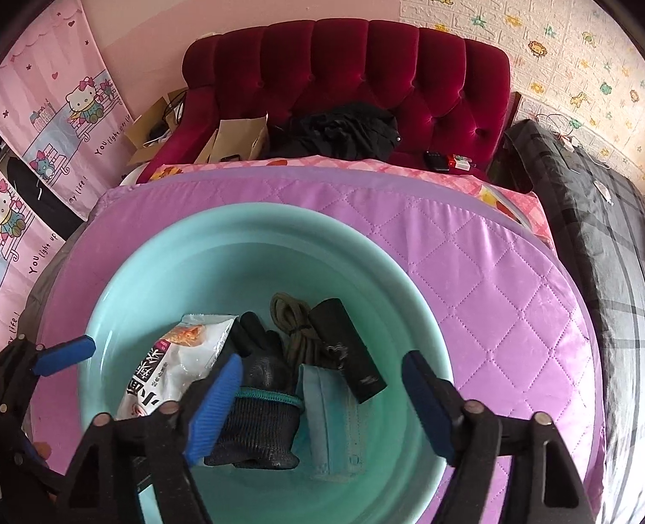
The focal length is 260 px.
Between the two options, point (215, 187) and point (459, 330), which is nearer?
point (459, 330)

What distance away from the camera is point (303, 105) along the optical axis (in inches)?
32.68

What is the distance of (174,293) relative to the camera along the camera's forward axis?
0.204m

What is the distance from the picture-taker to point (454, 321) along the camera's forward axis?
218 millimetres

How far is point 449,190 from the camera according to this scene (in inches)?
11.84

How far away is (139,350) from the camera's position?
0.602 ft

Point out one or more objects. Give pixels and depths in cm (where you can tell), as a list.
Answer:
- blue-green pouch (332,428): 14.3 cm
- teal cuff (260,419): 12.4 cm
- white snack packet (175,364): 15.8 cm
- dark plaid bed (604,245)
- purple mat (477,279): 23.5 cm
- red tufted sofa (349,67): 70.5 cm

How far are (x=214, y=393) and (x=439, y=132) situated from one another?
1.016m

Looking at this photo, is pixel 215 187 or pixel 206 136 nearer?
pixel 215 187

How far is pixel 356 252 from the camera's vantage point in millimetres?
161

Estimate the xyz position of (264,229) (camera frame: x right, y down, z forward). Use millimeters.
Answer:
(-42, -24, 187)

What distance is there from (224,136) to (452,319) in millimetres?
971

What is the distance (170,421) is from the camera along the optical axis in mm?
60

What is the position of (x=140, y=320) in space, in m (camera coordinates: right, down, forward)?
(-0.160, 0.047, 0.184)

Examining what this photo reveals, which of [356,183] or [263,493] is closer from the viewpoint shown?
[263,493]

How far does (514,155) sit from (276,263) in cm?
120.1

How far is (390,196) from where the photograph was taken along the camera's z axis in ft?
0.973

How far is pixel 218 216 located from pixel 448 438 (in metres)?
0.192
